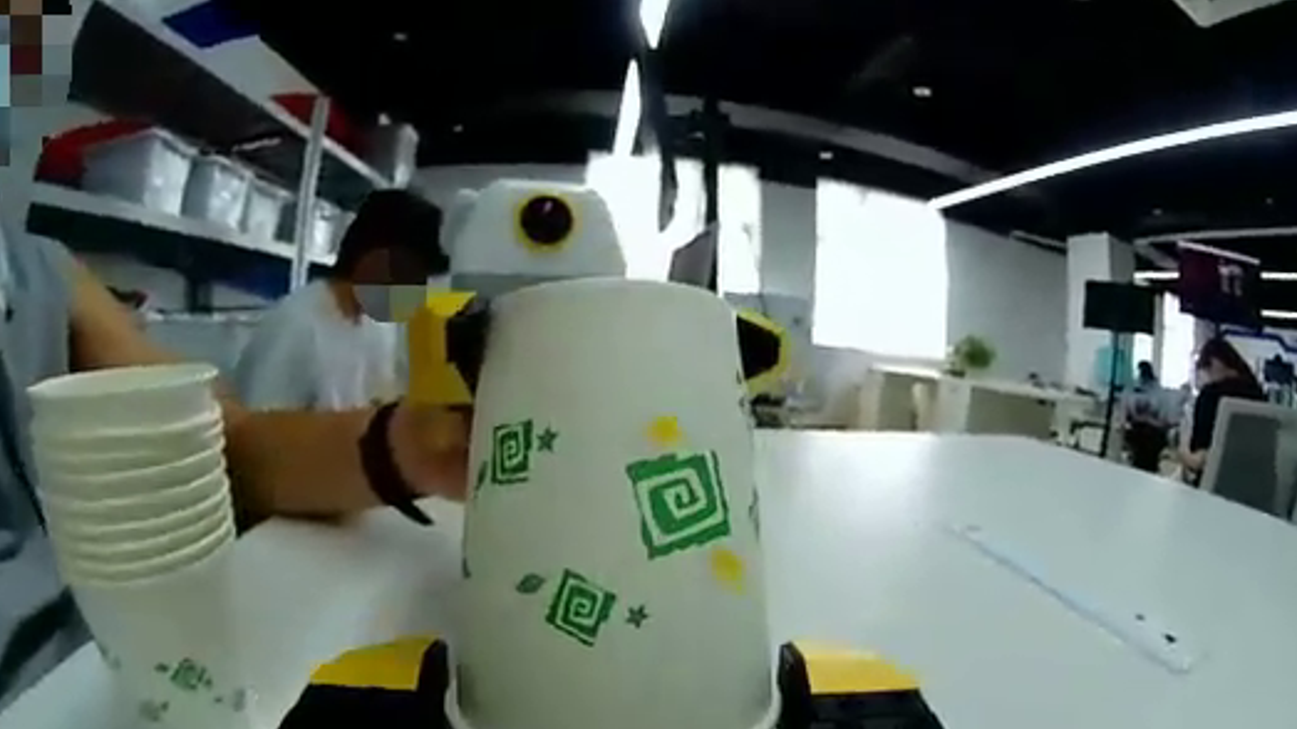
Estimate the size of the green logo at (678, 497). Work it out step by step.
True size: about 1.5 cm
Edges: (669, 456), (691, 547)
Size in the image = sqrt((691 - 669)^2 + (547 - 456)^2) = 94 px
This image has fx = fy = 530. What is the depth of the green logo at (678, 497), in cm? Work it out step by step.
Distance = focal length * true size / size in the image = 530 * 1.5 / 94 = 8.5 cm
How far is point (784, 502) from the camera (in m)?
0.477
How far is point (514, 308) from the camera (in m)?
0.094
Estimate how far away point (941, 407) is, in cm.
354.3
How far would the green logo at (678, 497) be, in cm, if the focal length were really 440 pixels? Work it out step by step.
Distance = focal length * true size / size in the image = 440 * 1.5 / 94 = 7.0 cm
